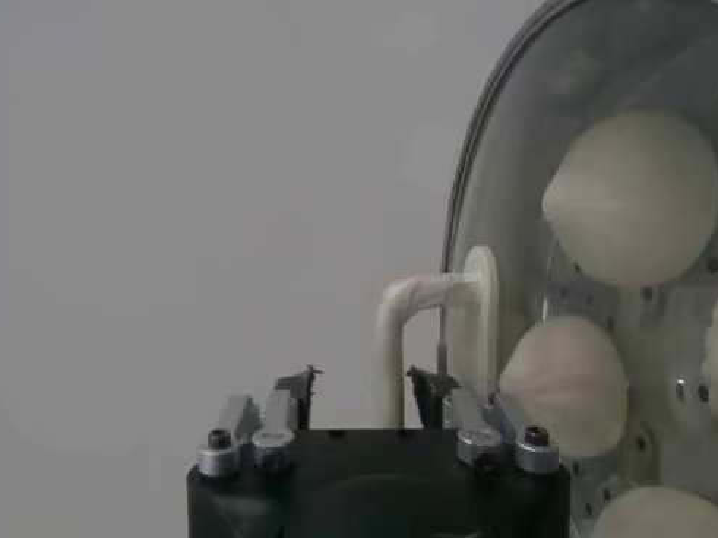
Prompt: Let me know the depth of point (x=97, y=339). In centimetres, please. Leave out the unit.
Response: 46.4

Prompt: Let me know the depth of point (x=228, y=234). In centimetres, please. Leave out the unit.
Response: 48.6

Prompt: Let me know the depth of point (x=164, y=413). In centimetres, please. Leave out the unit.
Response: 47.0

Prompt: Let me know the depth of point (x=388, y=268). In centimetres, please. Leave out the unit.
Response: 50.5

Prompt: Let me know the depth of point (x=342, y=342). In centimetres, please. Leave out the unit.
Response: 49.6

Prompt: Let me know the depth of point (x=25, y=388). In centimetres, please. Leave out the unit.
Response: 45.4

